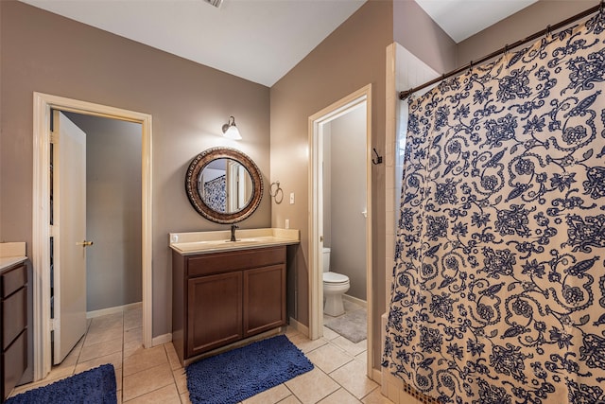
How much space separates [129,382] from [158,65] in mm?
2592

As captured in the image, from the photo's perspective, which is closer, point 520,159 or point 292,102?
point 520,159

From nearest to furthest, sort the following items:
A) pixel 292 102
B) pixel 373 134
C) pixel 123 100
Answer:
pixel 373 134, pixel 123 100, pixel 292 102

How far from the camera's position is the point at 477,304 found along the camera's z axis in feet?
3.87

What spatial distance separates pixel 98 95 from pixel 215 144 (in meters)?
0.97

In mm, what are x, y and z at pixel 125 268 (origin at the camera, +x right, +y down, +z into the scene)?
(-2159, 806, 2918)

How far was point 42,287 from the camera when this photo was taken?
5.69 ft

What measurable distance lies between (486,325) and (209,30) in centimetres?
276

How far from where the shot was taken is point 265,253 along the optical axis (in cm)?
220

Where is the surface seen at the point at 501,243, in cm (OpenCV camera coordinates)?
(93, 20, 112)

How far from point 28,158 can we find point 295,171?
6.63ft

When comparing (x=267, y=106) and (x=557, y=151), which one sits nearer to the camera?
(x=557, y=151)

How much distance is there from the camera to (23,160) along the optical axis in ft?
5.55

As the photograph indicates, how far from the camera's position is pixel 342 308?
2.78 m

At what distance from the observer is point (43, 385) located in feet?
5.36

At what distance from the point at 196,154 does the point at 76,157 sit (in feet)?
3.22

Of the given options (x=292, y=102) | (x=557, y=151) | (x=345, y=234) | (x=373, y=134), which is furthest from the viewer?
(x=345, y=234)

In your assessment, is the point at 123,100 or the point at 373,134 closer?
the point at 373,134

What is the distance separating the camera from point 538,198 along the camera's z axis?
103cm

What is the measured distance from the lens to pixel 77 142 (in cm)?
215

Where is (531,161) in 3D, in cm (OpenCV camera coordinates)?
(101, -18, 105)

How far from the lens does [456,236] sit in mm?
1267

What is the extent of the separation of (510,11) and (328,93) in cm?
144
